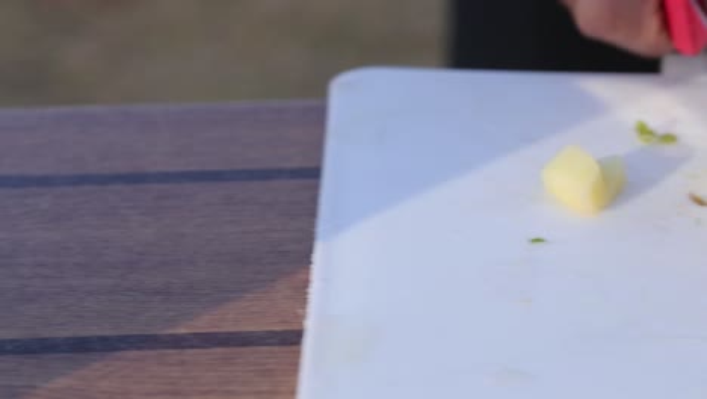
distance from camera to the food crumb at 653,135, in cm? Approximately 76.7 centimeters.
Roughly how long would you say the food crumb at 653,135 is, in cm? Best guess, 2.0 centimeters.
